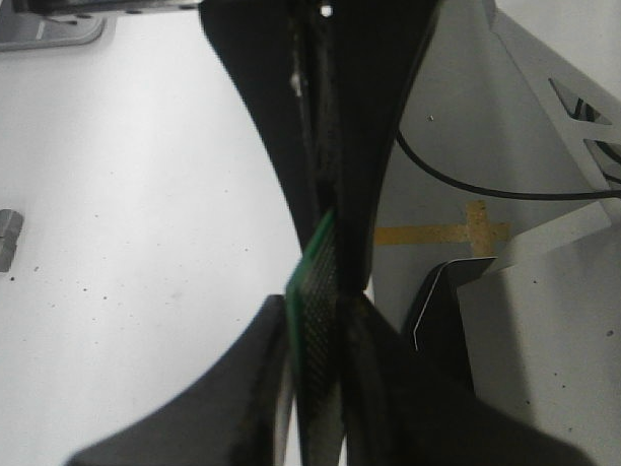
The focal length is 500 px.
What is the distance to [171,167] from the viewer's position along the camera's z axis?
0.324 meters

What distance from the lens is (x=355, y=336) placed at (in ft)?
0.337

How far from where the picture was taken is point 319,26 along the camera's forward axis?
0.104 metres

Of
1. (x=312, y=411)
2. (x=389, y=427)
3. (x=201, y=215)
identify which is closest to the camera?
(x=389, y=427)

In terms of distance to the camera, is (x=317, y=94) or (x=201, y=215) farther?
(x=201, y=215)

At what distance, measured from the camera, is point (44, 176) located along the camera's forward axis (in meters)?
0.333

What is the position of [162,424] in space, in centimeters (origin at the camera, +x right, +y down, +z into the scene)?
(-1.9, 2.5, 6.6)

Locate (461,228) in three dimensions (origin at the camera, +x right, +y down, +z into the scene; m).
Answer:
(0.321, -0.009, 1.062)

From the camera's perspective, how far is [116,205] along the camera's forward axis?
31.8cm

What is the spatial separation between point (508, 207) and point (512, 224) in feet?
0.133

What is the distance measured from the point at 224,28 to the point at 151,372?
8.62 inches

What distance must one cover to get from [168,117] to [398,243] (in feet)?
2.575

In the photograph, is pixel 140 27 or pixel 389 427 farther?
pixel 140 27

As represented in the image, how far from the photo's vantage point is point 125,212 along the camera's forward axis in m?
0.315

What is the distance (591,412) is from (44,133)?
0.550 meters

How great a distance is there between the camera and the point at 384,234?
1.076 meters

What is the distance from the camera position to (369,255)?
122 millimetres

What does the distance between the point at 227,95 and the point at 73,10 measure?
22.3cm

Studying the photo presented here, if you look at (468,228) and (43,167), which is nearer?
(43,167)

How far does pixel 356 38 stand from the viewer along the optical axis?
10.0 cm

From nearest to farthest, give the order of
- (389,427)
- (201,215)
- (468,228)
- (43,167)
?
(389,427) < (201,215) < (43,167) < (468,228)

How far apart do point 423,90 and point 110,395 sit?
3.545ft

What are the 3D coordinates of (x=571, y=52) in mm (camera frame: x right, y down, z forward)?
(183, -127, 346)
